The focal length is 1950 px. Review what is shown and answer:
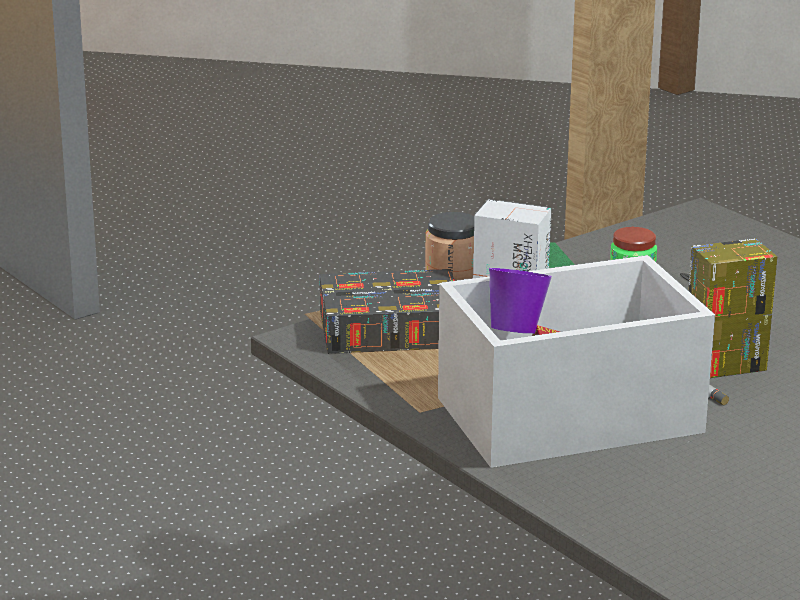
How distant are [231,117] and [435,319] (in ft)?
10.376

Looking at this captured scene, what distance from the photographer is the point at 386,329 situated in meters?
2.752

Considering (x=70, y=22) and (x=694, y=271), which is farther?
(x=70, y=22)

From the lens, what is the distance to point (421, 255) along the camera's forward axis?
16.009 feet

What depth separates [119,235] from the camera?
498.7cm

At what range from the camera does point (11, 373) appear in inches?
168.33

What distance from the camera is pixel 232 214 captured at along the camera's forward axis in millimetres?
5120

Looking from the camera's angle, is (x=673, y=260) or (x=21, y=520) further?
(x=21, y=520)

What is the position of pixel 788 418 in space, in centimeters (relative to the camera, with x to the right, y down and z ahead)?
(51.5, 15.7, 259.0)

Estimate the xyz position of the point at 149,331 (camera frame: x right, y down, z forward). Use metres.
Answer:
(-0.573, 0.072, 4.472)

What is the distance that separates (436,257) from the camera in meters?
2.886

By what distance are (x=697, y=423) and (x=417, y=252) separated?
2396 millimetres

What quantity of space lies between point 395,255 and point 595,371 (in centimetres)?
244.3

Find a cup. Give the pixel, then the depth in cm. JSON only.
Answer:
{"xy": [517, 299], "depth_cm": 251.4}

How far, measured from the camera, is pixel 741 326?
105.31 inches

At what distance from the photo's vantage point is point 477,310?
2587mm

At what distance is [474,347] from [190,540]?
133.9 centimetres
